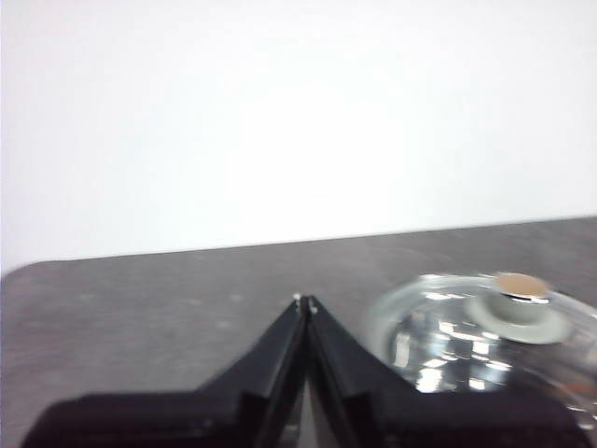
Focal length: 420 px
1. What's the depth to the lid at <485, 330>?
13.5 in
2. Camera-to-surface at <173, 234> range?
32.5 in
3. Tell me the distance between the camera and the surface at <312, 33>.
28.4 in
